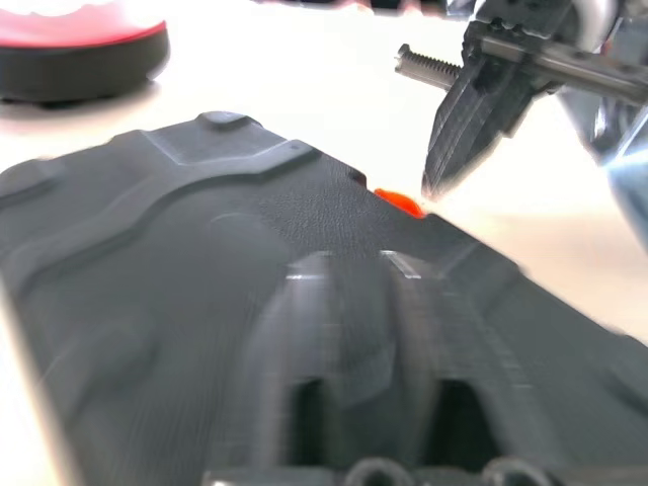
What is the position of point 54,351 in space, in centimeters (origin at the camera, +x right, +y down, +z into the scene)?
(-7.6, 3.0, 11.2)

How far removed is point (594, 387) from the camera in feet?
0.33

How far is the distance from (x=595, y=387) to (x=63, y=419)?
13.4cm

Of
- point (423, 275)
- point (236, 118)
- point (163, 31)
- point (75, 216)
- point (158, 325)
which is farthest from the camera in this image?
point (163, 31)

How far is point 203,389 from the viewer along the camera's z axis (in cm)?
10.6

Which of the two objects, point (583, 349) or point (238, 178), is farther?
point (238, 178)

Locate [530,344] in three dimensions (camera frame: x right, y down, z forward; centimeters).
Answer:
(5.5, 2.7, 10.7)

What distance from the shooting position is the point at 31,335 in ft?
0.38

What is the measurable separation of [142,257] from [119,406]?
57 mm

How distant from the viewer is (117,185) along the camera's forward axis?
16.9 centimetres

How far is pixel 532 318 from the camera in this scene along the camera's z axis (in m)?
0.11

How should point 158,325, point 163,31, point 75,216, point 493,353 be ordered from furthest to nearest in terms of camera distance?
1. point 163,31
2. point 75,216
3. point 158,325
4. point 493,353

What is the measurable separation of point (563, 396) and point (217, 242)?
0.12 metres

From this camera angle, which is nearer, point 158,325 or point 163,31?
point 158,325

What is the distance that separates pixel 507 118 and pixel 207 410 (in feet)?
0.54

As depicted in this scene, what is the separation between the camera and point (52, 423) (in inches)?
3.96

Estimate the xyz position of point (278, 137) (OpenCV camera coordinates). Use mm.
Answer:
(-24, -58, 214)

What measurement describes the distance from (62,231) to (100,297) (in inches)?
1.58

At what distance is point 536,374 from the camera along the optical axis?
0.332 feet

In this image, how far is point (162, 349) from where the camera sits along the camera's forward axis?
11.4 centimetres

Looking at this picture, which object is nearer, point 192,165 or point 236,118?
point 192,165

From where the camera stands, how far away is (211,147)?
202 millimetres
